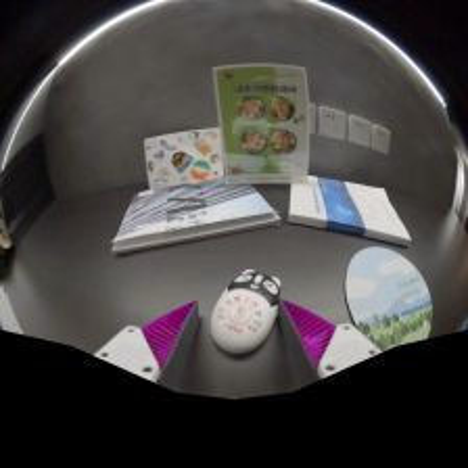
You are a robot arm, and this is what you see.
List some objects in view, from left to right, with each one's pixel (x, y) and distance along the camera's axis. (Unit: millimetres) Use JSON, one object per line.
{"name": "white book", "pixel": [212, 207], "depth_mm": 356}
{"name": "white computer mouse", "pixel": [245, 312], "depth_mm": 139}
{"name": "green menu sign", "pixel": [262, 109], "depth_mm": 339}
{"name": "white book", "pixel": [322, 203], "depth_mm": 344}
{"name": "white wall socket", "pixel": [333, 122], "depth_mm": 389}
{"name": "white wall socket", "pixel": [360, 132], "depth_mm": 389}

